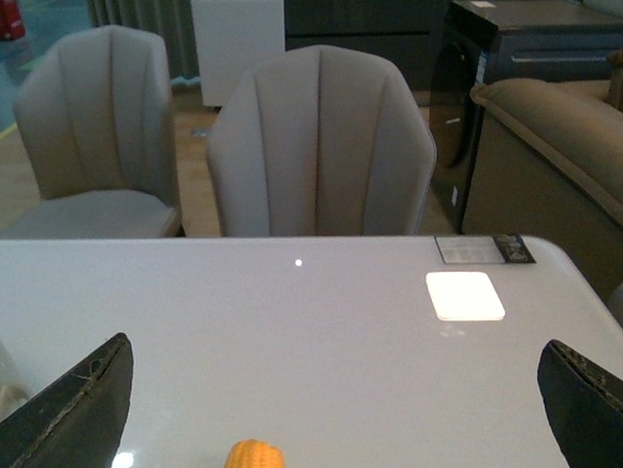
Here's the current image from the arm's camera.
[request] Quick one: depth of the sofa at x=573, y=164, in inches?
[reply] 49.1 in
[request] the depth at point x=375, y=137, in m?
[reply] 1.076 m
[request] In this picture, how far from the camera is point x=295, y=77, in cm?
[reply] 104.5 cm
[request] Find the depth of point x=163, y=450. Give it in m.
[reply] 0.459 m
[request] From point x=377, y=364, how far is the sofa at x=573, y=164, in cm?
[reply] 94.6 cm
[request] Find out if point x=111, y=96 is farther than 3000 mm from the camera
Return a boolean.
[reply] false
